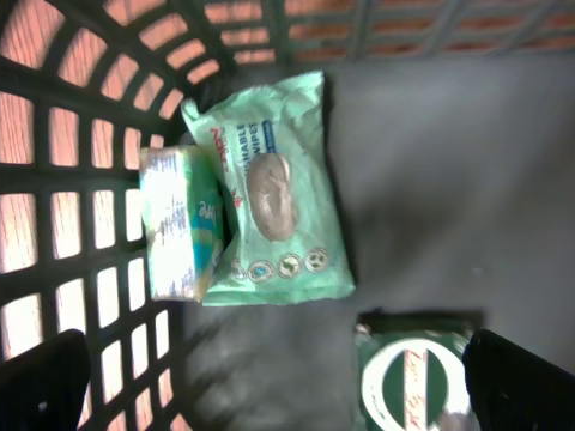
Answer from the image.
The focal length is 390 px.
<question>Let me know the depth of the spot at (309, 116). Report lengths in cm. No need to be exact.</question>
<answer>21 cm</answer>
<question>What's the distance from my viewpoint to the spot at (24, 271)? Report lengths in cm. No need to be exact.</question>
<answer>13 cm</answer>
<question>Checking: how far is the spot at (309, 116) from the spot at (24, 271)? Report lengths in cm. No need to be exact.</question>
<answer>15 cm</answer>
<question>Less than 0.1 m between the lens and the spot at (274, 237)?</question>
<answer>no</answer>
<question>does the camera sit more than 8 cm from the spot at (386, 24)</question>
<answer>yes</answer>
